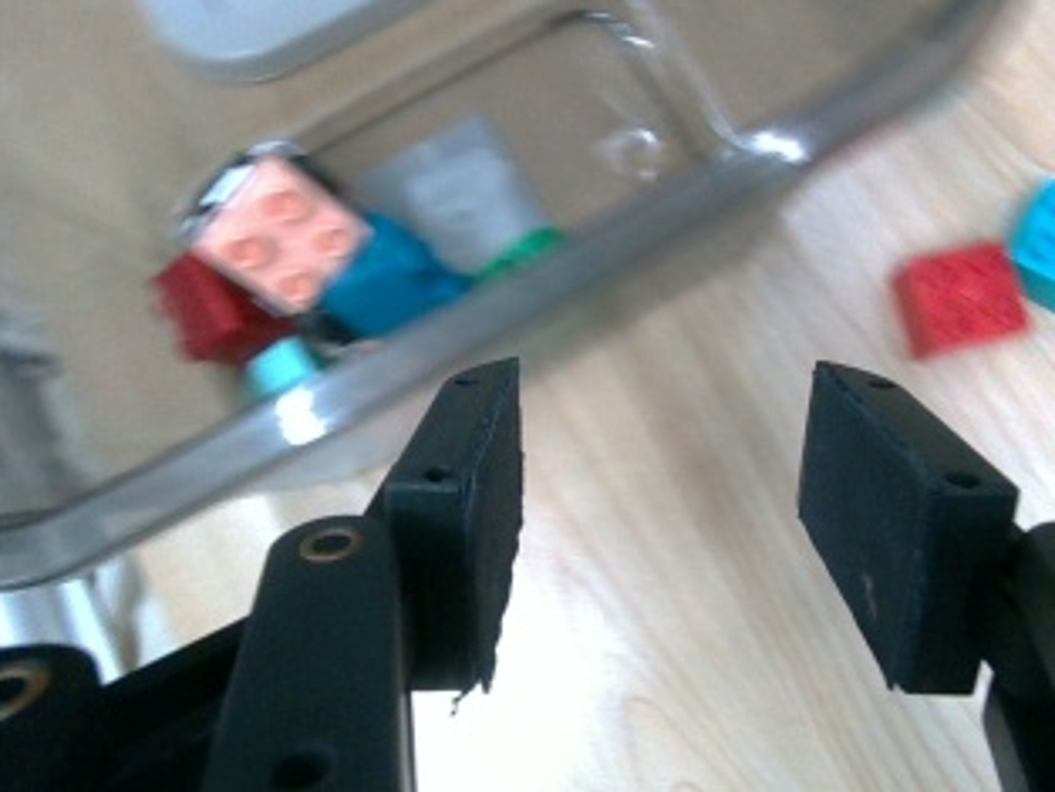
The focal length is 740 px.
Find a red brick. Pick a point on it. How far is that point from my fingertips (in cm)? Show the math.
Where the fingertips would meet: pixel (649, 429), depth ≈ 11.2 cm
Red brick: pixel (962, 298), depth ≈ 23.0 cm
Forward = object depth − fingertip depth = 23.0 − 11.2 = 11.8 cm
Right of the fingertips ≈ 10.8 cm
Down from the fingertips ≈ -3.4 cm
Straight-line distance = √(forward² + right² + down²) = √(11.8² + 10.8² + (-3.4)²) = 16.4 cm
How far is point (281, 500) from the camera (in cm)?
25.0
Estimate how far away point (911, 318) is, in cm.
23.9
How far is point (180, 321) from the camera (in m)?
0.225
